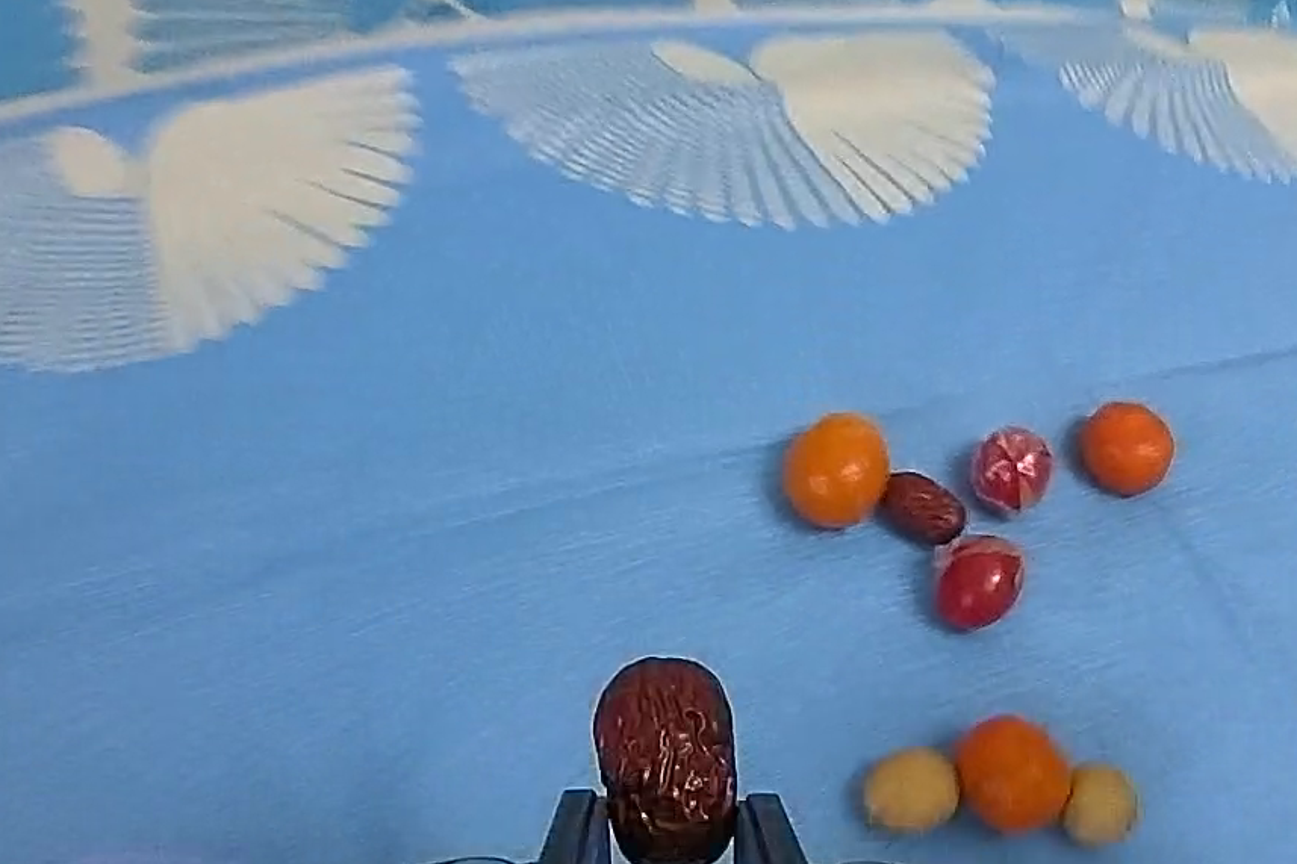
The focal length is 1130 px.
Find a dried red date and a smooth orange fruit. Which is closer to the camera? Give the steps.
Dried red date: pixel (662, 763), depth ≈ 15.2 cm
Smooth orange fruit: pixel (836, 471), depth ≈ 38.3 cm
Compare the depths: 15.2 < 38.3
Closer: dried red date
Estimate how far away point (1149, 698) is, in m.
0.371
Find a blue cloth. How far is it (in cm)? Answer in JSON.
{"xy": [106, 627], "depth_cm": 34.9}
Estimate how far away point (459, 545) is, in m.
0.380
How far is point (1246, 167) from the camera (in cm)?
55.6
